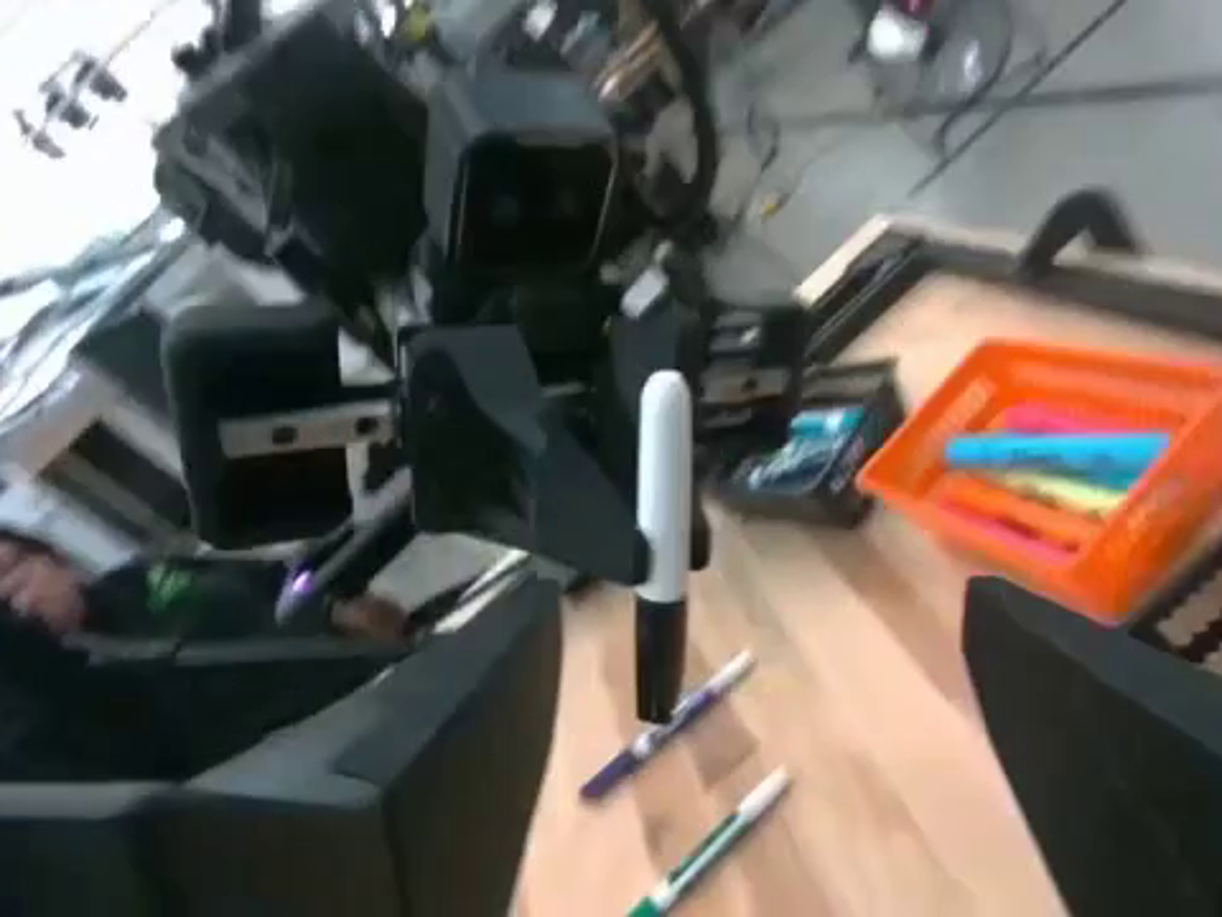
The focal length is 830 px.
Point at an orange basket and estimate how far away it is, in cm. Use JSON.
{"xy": [1134, 393], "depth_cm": 38.1}
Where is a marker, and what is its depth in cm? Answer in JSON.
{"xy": [726, 831], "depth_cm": 41.0}
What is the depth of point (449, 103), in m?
0.214
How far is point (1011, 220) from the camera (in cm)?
241.1
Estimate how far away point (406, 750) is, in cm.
6.3
